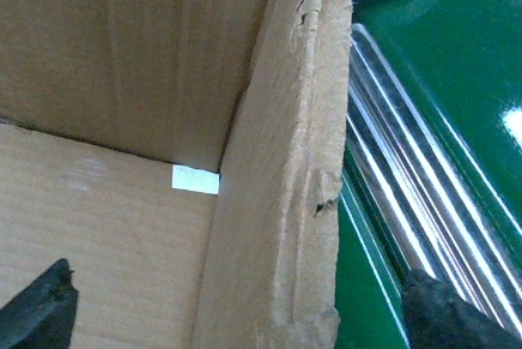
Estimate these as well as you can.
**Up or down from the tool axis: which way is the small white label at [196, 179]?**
down

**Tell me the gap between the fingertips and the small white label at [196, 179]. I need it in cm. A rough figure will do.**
20 cm

